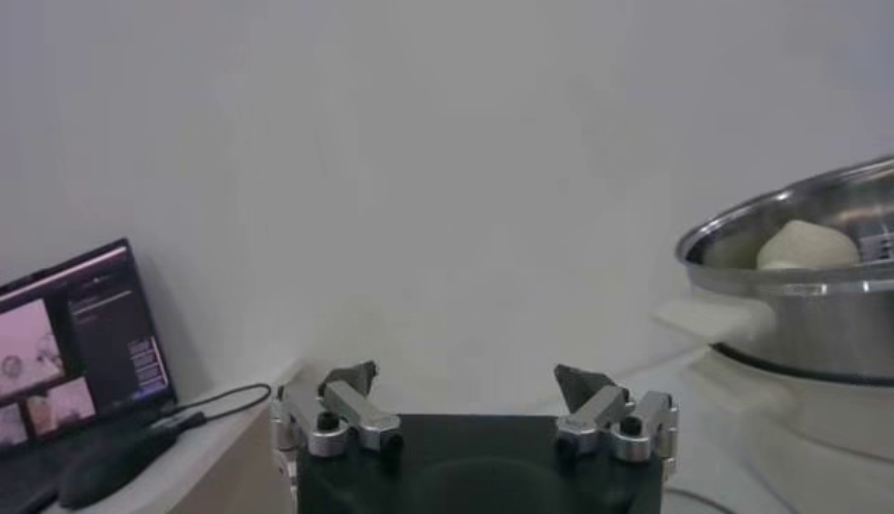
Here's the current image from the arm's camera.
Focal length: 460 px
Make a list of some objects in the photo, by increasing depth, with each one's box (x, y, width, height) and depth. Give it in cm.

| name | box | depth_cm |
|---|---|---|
| metal steamer pot | [655, 156, 239, 231] | 27.0 |
| white electric cooker | [684, 351, 210, 163] | 30.9 |
| black computer mouse | [59, 415, 145, 93] | 42.1 |
| black laptop | [0, 240, 176, 274] | 68.2 |

